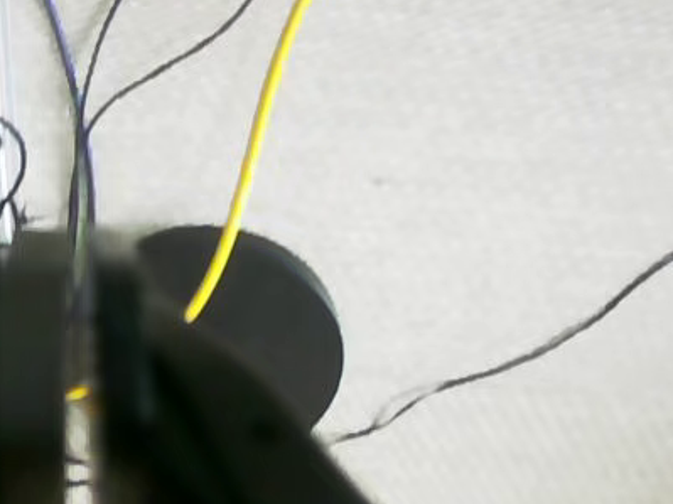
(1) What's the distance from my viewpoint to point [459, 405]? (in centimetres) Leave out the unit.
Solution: 80.0
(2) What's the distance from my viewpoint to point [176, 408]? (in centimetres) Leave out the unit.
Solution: 8.7
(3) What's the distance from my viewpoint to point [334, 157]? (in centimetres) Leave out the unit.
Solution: 68.7
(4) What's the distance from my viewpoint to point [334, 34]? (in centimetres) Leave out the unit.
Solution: 64.6
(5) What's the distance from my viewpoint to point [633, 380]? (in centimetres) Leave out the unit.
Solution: 80.2
